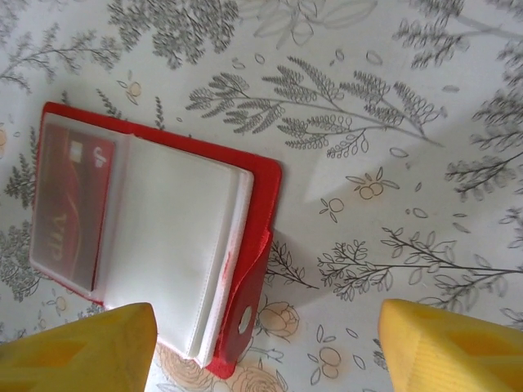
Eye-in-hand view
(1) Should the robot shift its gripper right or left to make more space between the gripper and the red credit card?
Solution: right
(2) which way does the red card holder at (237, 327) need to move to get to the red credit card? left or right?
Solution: left
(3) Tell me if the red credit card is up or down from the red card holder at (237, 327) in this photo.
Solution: up
